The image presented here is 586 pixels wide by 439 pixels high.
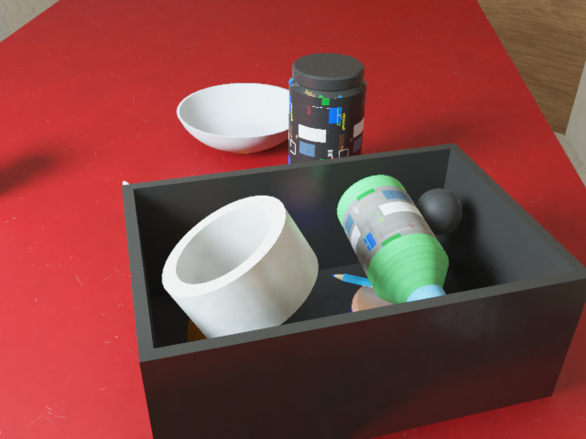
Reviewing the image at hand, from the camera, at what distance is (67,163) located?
78.8 cm

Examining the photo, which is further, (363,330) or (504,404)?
(504,404)

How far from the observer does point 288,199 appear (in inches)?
21.95

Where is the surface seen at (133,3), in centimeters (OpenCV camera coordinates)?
(-34.8, -47.2, 137.8)

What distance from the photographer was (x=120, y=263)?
2.043ft

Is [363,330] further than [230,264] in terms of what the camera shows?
No

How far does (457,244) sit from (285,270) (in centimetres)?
24.1

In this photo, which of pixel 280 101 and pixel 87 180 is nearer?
pixel 87 180

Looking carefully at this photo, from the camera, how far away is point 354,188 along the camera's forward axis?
20.85 inches

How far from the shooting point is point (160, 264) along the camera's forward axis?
559 millimetres

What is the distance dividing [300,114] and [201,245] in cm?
24.9

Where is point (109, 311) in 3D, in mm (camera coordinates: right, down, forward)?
(-164, 82, 566)

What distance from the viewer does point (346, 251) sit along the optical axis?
1.997 feet

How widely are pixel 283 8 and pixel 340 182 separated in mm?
899

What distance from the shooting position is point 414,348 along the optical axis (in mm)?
415

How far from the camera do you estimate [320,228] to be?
585mm

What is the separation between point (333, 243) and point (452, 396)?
193 mm
